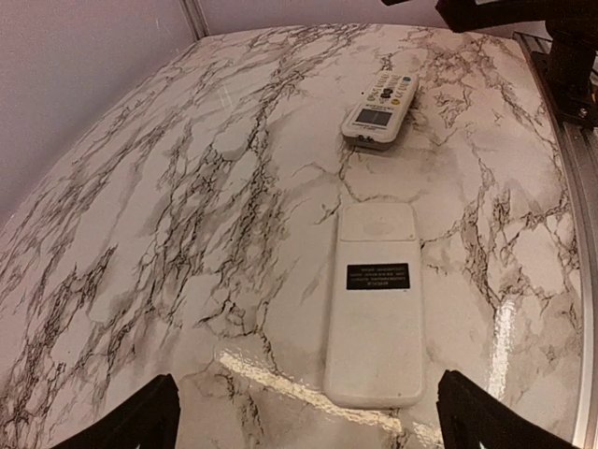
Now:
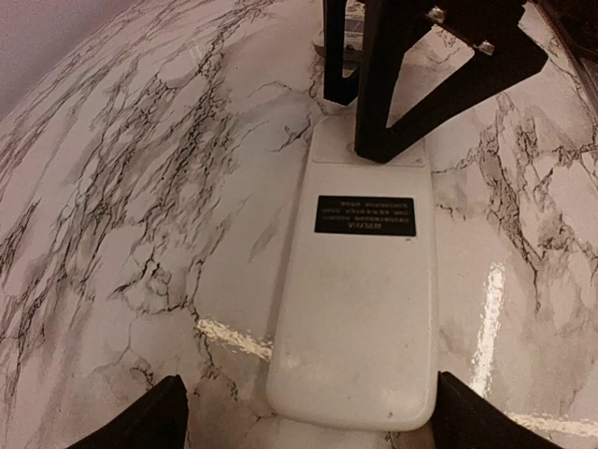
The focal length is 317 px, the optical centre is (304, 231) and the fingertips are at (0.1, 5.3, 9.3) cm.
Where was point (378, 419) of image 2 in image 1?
[392, 397]
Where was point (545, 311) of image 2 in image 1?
[500, 337]
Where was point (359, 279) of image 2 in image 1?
[375, 317]
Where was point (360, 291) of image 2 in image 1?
[373, 322]
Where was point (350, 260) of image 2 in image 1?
[369, 306]
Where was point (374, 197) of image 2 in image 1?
[382, 264]
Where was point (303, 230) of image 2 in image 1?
[339, 287]
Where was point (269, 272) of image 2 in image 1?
[315, 310]
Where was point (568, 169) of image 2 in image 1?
[532, 231]
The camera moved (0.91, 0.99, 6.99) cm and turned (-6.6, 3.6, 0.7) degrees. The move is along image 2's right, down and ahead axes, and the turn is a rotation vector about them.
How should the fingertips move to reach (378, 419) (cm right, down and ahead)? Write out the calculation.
Same point in image 1: (392, 397)
Lens distortion: noticeable, but triangulation still works here
With the camera's turn undone = (392, 397) rotated by (6.6, -3.6, -0.7) degrees = (369, 350)
Parallax in y = 350 - 419 = -69 px
Pixels from centre = 350 - 231 = 119 px
Depth = (focal length * move down - pixels from centre * move ahead) / parallax = (317 * 0.99 - 119 * 6.99) / (-69) = (313.83 - 831.81) / (-69) = -517.98 / (-69) = 7.5 cm
Right of the camera ~ 2.0 cm
Down from the camera ~ 5.2 cm
From the fingertips = (right, down, depth) - fingertips = (2.0, 5.2, 7.5) - (0.1, 5.3, 9.3) = (1.9, -0.1, -1.8) cm
Is that point where the fingertips would close? yes
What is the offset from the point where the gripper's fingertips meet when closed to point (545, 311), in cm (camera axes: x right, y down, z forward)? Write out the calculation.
Same point in image 1: (500, 337)
Lens distortion: too large to triangulate
Depth by eye ~ 10.1 cm
Right of the camera ~ 9.9 cm
Down from the camera ~ 3.3 cm
From the fingertips = (right, down, depth) - fingertips = (9.9, 3.3, 10.1) - (0.1, 5.3, 9.3) = (9.8, -2.0, 0.8) cm
Is that point where the fingertips would close? no
